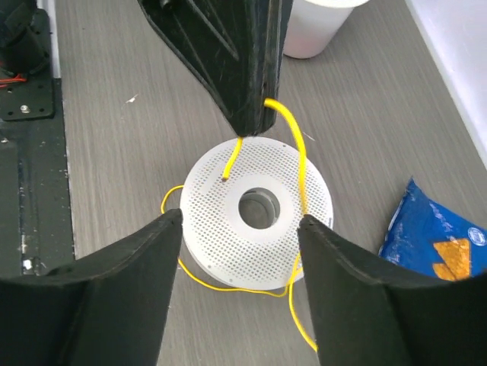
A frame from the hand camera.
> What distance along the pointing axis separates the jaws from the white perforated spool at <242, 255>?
about 8 centimeters
